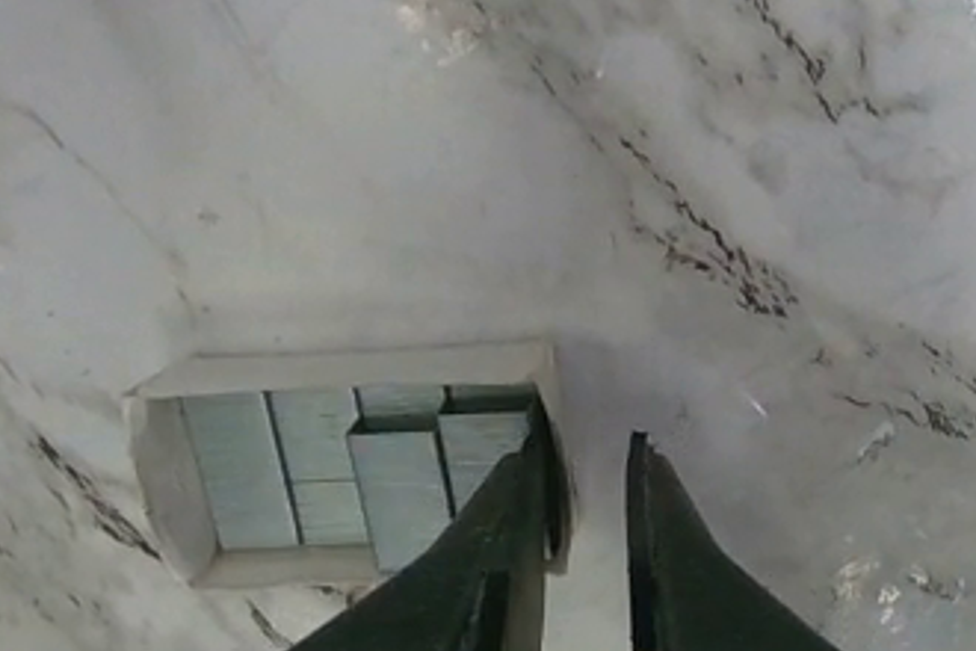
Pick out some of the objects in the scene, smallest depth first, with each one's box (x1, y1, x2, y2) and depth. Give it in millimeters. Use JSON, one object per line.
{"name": "gray rectangular block", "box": [355, 385, 447, 423], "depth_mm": 160}
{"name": "gray rectangular block", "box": [349, 429, 450, 571], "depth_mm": 160}
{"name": "gray rectangular block", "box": [266, 388, 358, 482], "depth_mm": 162}
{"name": "gray rectangular block", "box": [180, 394, 299, 550], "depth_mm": 165}
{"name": "white open box", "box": [130, 340, 562, 586], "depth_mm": 166}
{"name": "gray rectangular block", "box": [290, 479, 370, 547], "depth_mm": 168}

